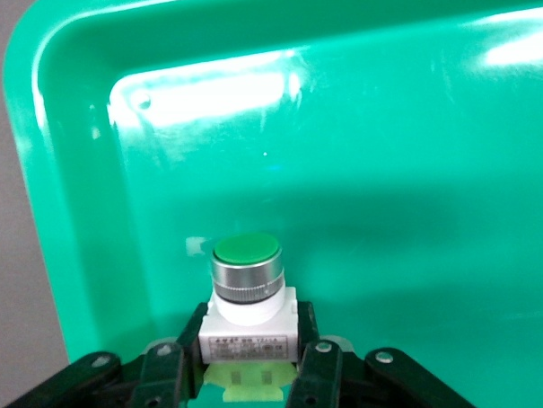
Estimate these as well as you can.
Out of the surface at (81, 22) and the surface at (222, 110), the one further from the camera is the surface at (222, 110).
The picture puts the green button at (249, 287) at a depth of 13.0 cm.
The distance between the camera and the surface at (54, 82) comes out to 12.9 cm.
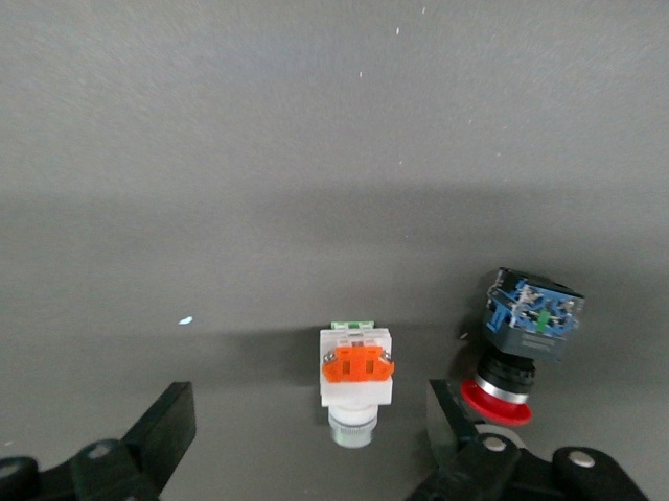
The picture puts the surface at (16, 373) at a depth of 22.2 cm.
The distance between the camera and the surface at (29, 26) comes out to 17.4 cm.
